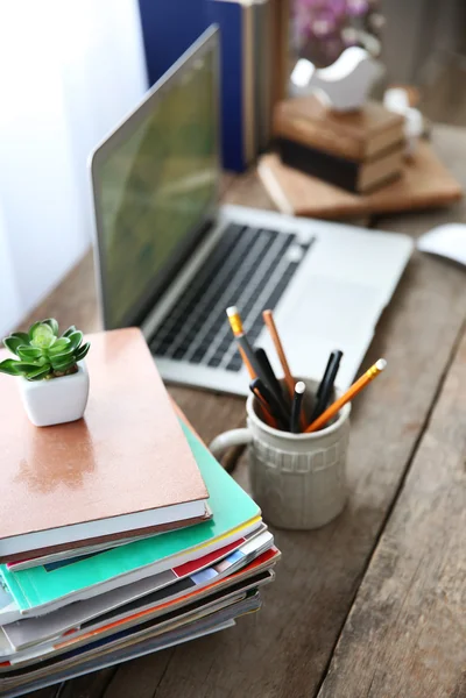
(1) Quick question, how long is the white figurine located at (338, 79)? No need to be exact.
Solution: 0.1 m
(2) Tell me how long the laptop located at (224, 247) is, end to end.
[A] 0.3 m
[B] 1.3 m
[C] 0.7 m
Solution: A
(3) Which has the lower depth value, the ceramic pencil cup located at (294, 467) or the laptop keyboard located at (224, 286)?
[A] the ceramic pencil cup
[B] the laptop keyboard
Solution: A
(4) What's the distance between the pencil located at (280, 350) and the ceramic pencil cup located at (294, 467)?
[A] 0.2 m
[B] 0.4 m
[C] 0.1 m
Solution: C
